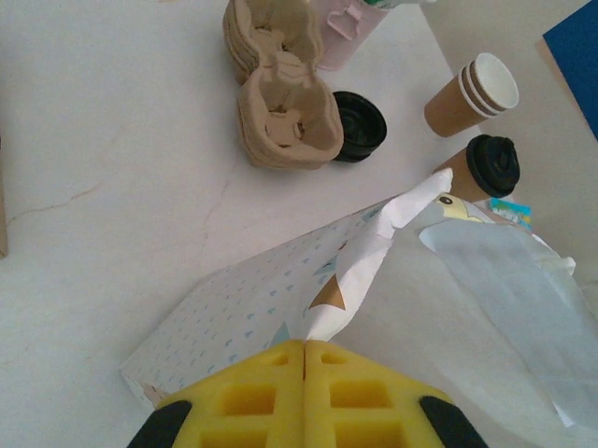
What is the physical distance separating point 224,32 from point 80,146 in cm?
19.3

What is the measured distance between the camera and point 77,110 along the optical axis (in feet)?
1.136

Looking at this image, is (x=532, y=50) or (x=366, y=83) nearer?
(x=366, y=83)

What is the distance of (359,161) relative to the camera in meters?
0.470

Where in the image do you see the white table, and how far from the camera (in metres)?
(112, 139), 0.354 metres

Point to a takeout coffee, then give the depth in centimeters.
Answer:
[465,179], 48.5 centimeters

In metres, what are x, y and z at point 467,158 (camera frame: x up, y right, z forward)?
(0.085, 0.219, 0.476)

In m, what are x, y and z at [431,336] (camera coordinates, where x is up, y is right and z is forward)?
(-0.070, 0.082, 0.227)

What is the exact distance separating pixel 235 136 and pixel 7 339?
0.916 ft

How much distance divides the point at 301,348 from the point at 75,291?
28.8 cm

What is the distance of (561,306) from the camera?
0.164 metres

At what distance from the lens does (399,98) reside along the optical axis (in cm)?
58.4

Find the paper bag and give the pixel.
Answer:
[248, 313]

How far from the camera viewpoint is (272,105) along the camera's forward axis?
407 mm

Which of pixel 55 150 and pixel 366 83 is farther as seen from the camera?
pixel 366 83

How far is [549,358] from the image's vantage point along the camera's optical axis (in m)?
0.191

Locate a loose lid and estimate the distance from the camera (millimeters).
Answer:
(359, 125), 483 millimeters

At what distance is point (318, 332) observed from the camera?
0.308 ft

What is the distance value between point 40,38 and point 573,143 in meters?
0.765

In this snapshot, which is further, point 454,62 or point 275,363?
point 454,62

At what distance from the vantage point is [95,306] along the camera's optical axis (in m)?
0.306
